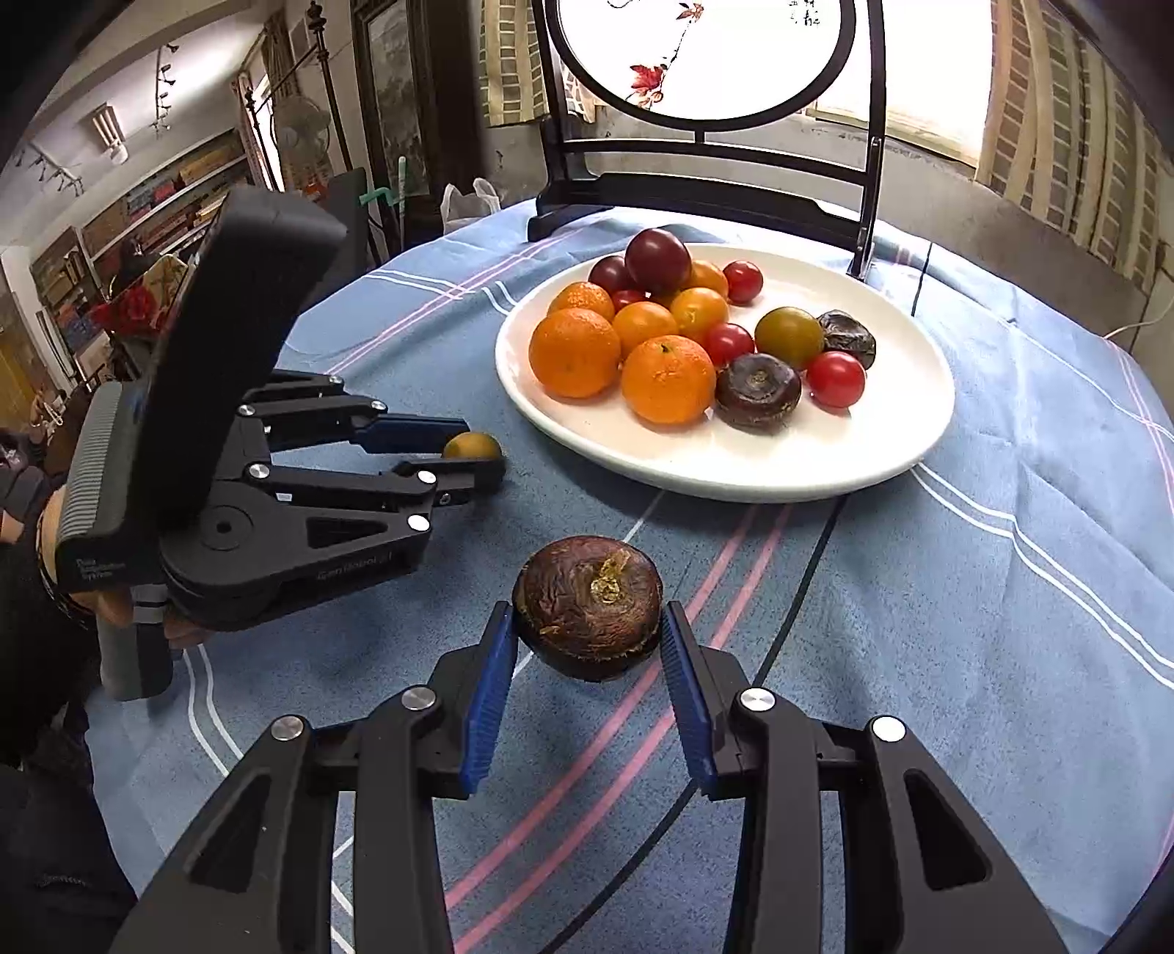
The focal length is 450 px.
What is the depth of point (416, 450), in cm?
19.9
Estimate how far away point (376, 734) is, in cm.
6.5
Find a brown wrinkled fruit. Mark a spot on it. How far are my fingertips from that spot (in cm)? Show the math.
Where the fingertips would meet: at (593, 624), depth ≈ 12.9 cm
Brown wrinkled fruit: at (588, 613), depth ≈ 11.4 cm
Forward = object depth − fingertip depth = 11.4 − 12.9 = -1.5 cm
Right of the fingertips ≈ -0.2 cm
Down from the fingertips ≈ -0.7 cm
Straight-line distance = √(forward² + right² + down²) = √((-1.5)² + (-0.2)² + (-0.7)²) = 1.7 cm
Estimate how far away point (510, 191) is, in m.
1.32
